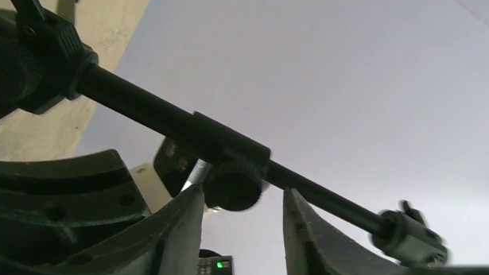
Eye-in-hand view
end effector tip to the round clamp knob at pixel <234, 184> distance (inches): 0.5
